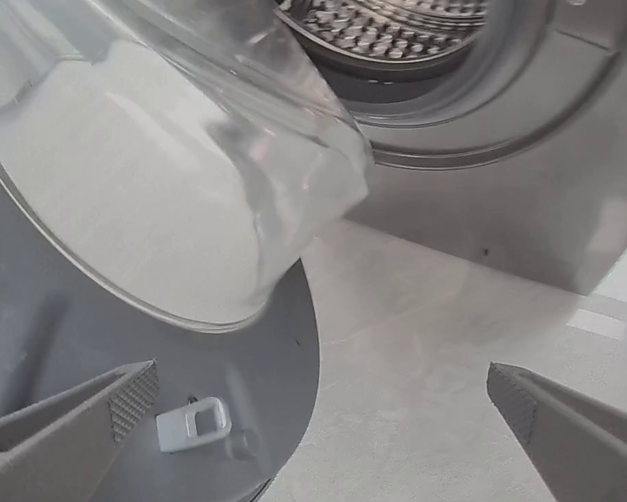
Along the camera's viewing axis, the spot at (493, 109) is 25.1 cm out.
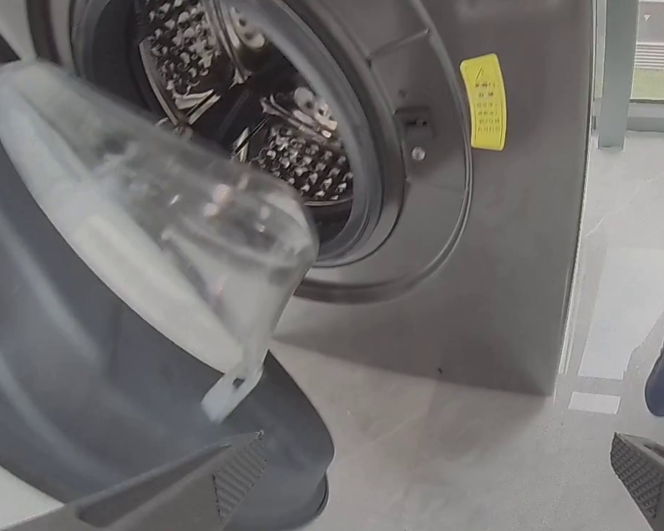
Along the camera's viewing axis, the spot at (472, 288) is 31.3 cm out.
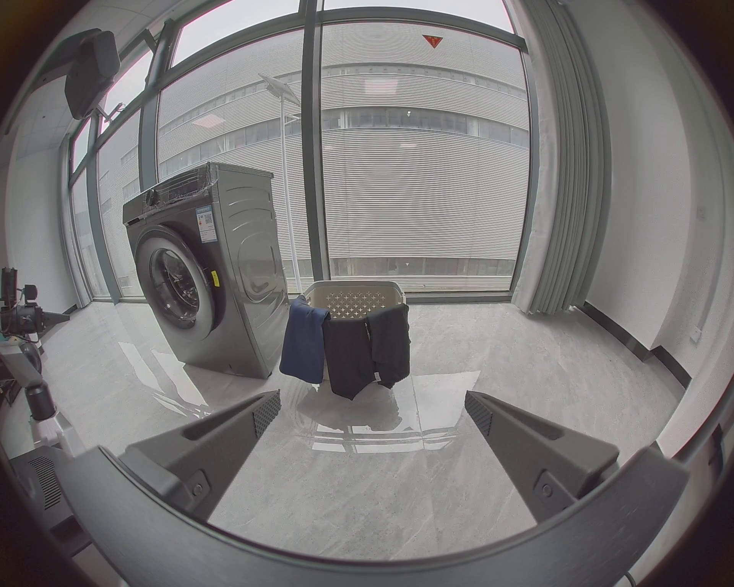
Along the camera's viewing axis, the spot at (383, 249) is 131.3 cm out.
